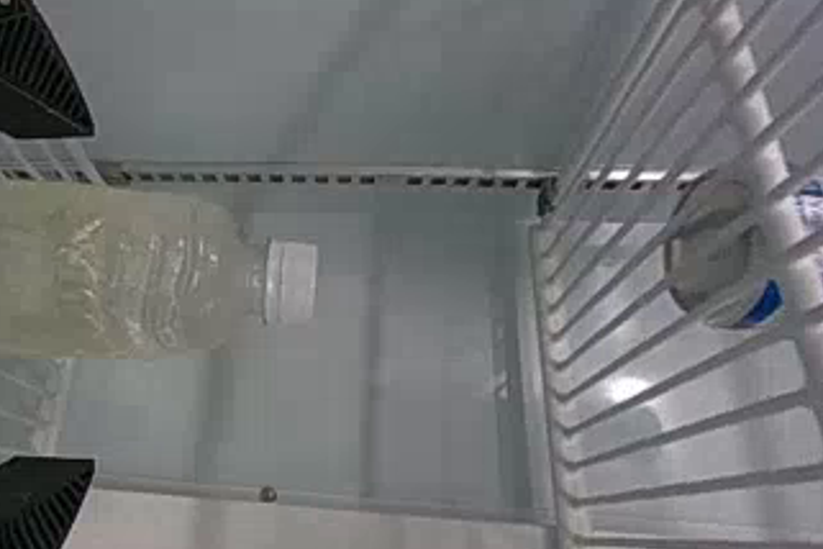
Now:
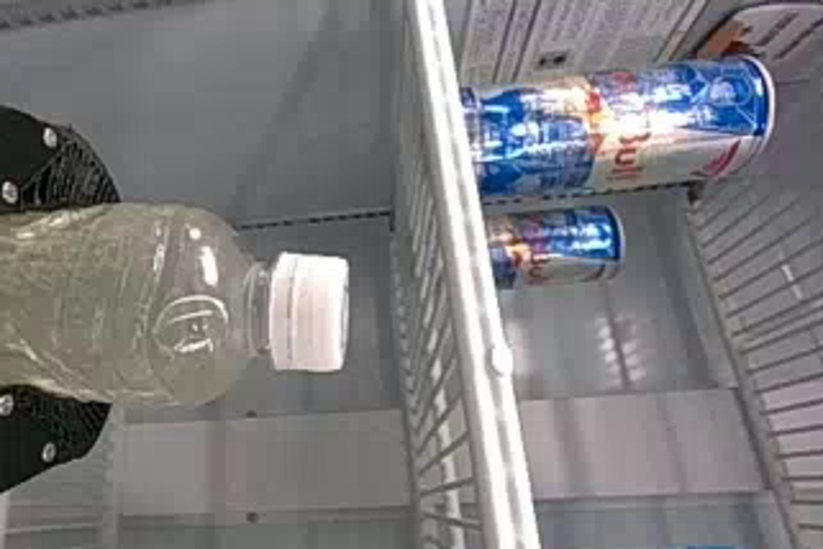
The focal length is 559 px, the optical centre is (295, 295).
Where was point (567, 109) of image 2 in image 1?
out of view
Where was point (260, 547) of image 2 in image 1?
out of view
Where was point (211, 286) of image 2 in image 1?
moved
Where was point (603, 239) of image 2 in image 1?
out of view
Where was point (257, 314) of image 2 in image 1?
moved
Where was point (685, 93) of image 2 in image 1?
out of view
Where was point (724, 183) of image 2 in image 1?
out of view
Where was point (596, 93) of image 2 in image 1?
out of view
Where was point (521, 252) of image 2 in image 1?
out of view
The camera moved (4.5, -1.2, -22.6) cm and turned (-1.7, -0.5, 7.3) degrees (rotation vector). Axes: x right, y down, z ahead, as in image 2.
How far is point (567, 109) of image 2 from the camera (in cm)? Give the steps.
In image 1: out of view, so can't triangulate
Estimated depth ~ 23.5 cm
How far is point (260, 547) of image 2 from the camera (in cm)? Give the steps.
In image 1: out of view, so can't triangulate
Estimated depth ~ 50.3 cm
